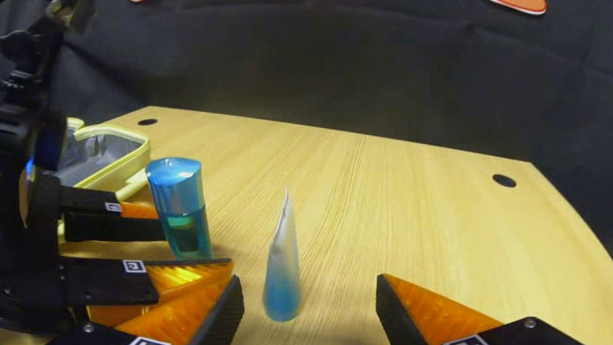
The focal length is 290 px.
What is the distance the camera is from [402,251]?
0.977ft

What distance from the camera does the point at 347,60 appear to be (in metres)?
0.53

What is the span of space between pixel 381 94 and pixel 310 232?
1.247ft

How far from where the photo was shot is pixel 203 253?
0.23 metres

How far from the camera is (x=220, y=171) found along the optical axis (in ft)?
1.47

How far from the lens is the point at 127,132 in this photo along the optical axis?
40.0 cm

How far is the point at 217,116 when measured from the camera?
696 millimetres

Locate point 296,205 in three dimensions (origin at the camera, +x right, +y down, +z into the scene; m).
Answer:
(-0.013, 0.050, 0.376)

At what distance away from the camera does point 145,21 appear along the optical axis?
0.57 meters

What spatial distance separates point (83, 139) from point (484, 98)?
2.615 ft

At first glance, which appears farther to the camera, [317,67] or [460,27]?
[317,67]

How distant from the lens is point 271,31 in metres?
0.53

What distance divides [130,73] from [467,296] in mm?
967

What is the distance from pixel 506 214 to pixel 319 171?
1.036ft

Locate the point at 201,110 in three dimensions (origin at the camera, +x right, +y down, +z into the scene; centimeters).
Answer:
(-28.6, -18.8, 71.8)

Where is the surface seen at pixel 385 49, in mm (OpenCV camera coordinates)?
(156, -269, 491)

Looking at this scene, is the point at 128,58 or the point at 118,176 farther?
the point at 128,58

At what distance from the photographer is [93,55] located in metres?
0.68

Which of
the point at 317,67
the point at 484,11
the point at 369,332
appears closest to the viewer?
the point at 369,332

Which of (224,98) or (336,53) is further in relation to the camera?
(224,98)

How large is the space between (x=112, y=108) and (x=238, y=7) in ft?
1.93

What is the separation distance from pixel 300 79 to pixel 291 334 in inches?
21.39

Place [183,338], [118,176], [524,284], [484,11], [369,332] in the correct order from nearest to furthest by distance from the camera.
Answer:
[183,338]
[369,332]
[524,284]
[118,176]
[484,11]
